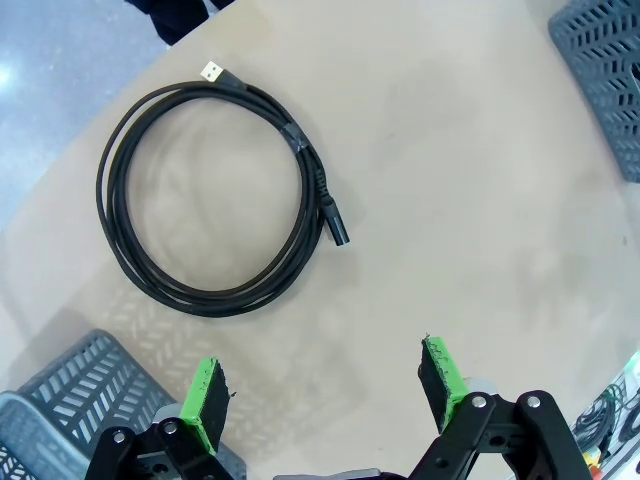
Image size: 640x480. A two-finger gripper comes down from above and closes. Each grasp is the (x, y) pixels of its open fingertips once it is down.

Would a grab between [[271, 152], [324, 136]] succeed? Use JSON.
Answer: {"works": true}

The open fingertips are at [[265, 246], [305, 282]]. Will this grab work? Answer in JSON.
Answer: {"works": true}

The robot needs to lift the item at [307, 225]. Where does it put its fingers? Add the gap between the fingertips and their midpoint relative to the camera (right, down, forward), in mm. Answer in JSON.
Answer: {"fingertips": [[285, 173], [327, 153]], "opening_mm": 34, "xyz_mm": [-5, -61, 258]}

